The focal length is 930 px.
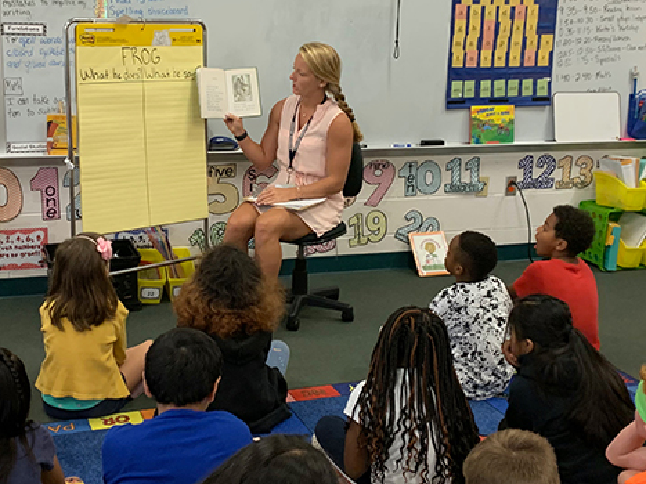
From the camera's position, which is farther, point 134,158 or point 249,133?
point 249,133

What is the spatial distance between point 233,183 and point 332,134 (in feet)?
3.26

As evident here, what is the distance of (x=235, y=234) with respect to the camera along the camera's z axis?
14.2ft

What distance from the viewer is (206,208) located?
4.60m

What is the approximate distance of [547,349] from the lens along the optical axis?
2597 millimetres

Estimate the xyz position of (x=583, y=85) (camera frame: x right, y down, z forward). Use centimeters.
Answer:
(157, -95, 569)

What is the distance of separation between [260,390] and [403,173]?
264 cm

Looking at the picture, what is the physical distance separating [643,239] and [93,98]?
3.46 metres

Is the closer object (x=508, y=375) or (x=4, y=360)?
(x=4, y=360)

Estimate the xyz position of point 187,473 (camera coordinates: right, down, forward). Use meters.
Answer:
(-0.28, 0.48, 1.91)

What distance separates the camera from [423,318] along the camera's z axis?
2.23 metres

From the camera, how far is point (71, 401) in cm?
330

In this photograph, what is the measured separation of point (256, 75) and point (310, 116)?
39cm

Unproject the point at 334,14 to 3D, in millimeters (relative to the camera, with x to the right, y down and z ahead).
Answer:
(59, -1246, 5102)

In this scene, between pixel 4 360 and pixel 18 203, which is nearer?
pixel 4 360

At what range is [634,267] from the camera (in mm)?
5737

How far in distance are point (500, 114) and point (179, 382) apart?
3.89 m

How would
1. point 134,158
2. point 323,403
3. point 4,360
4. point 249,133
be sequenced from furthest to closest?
1. point 249,133
2. point 134,158
3. point 323,403
4. point 4,360

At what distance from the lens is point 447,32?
5335 mm

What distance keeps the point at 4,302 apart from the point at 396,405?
312 centimetres

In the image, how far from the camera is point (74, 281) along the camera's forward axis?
3.12 m

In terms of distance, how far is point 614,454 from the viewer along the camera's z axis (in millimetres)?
2366

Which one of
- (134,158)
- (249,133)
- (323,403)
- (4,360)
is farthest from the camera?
(249,133)
